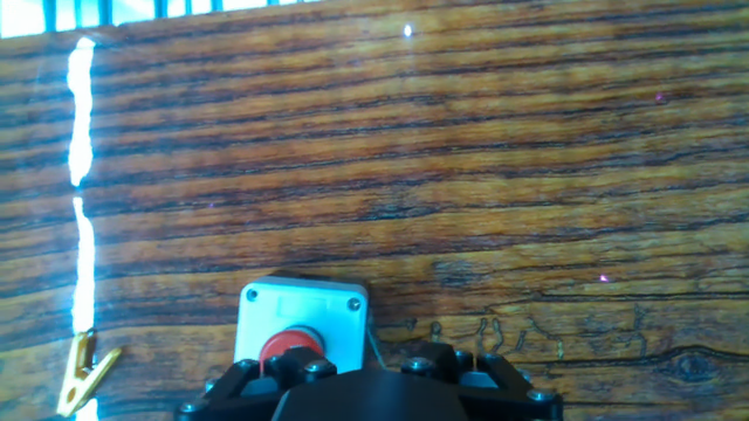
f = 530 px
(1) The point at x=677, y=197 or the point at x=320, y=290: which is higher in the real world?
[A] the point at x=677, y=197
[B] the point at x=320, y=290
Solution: [B]
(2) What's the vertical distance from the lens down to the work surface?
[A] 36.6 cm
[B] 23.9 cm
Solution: [A]
